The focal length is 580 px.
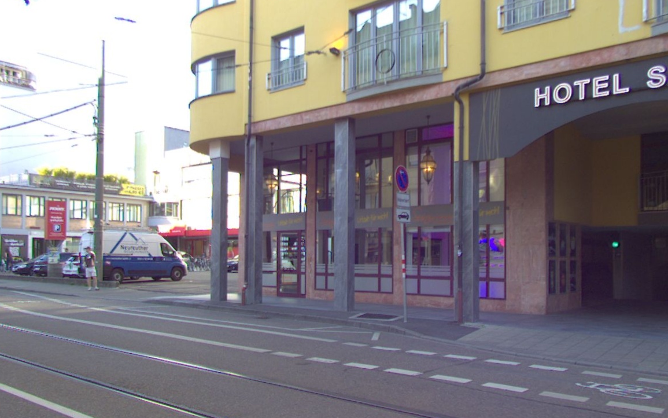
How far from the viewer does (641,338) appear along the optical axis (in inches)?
390

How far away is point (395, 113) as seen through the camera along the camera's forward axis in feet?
50.8

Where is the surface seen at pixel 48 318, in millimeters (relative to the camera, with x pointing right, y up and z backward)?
(-6691, -2499, -13354)

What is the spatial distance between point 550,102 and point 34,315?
1305cm

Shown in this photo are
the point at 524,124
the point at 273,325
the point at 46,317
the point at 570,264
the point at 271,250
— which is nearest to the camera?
the point at 524,124

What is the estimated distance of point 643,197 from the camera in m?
16.9

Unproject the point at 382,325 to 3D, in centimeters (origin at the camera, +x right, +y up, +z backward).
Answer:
(106, -250, -1260)

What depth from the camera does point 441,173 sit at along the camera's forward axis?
1644 cm

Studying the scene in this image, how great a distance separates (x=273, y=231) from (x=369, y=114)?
774 centimetres

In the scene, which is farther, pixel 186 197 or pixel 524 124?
pixel 186 197

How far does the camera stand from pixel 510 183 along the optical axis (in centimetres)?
1502

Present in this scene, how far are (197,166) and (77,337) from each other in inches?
1731

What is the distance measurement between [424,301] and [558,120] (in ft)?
22.1

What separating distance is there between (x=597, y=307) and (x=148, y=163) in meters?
49.5

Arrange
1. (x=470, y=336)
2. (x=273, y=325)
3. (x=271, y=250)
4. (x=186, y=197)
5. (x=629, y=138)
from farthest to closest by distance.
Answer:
1. (x=186, y=197)
2. (x=271, y=250)
3. (x=629, y=138)
4. (x=273, y=325)
5. (x=470, y=336)

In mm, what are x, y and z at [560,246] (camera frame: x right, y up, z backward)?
(5867, -947, -15029)

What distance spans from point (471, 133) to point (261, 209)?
713cm

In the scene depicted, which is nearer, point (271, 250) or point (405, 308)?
point (405, 308)

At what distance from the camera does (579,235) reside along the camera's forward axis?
53.8 feet

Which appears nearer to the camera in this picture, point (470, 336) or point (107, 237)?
point (470, 336)

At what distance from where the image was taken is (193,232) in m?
49.2

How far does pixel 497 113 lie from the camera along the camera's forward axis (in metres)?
12.4

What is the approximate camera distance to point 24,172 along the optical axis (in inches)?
1805
